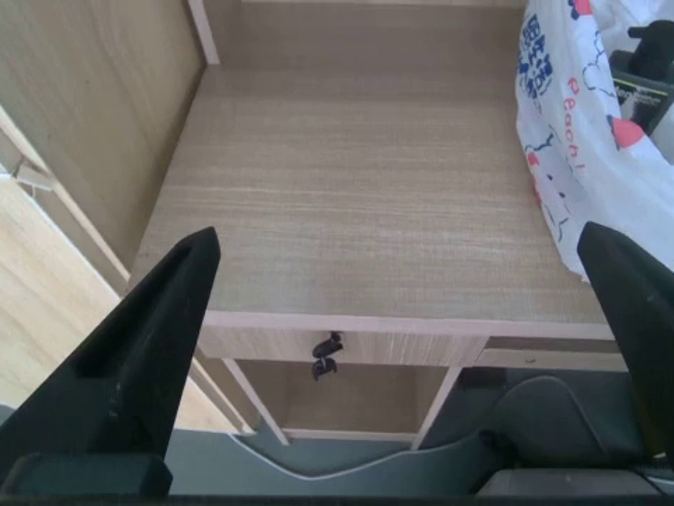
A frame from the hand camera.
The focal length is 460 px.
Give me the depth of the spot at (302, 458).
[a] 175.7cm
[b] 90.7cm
b
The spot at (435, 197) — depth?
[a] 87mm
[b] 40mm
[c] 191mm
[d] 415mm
d
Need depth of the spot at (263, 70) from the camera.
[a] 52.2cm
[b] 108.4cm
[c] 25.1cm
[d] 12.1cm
a
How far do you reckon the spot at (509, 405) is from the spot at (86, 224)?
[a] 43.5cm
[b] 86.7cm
b
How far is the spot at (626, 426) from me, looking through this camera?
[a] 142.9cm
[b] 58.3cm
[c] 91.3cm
c
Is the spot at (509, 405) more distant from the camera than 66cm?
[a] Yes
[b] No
a
